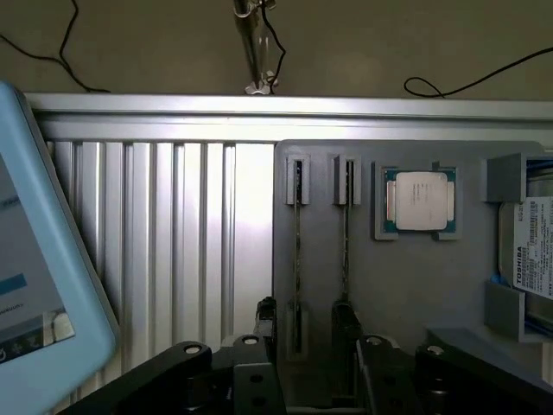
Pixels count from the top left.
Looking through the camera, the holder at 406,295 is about 0.258 metres away.
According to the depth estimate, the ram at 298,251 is 0.255 metres from the camera.
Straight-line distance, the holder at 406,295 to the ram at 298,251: 0.089 metres.
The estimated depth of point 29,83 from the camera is 1.106 metres.
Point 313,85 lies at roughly 1.121 metres from the camera.
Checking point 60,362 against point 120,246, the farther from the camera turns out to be point 120,246.
